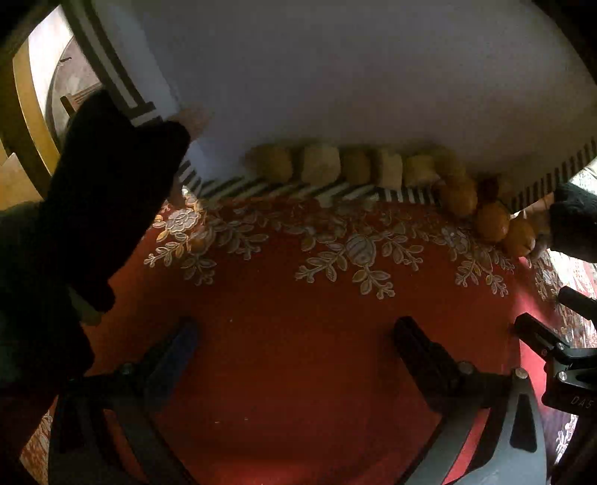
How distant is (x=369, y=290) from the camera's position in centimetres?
12.5

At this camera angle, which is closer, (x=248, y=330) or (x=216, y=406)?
(x=216, y=406)

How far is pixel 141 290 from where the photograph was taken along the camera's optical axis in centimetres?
12.2

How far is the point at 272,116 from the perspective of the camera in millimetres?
138

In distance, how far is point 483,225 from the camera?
136 mm

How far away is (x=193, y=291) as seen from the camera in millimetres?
123

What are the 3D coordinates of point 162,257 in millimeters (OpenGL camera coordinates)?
(-92, -4, -138)

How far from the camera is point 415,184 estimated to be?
16.3 cm

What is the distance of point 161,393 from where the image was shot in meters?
0.064

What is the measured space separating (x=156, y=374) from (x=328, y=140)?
6.83 inches

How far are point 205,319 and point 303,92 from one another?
15.1 cm

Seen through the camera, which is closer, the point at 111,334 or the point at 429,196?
the point at 111,334

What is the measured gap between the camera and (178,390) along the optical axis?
0.090 metres

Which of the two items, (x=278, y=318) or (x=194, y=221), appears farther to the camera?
(x=194, y=221)

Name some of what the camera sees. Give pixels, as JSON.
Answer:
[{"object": "white board", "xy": [335, 75]}]

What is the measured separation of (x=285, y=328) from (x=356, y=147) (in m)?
0.138

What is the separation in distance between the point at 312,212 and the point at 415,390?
5.17 inches

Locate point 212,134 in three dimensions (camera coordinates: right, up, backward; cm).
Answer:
(-6.2, 8.6, -14.4)
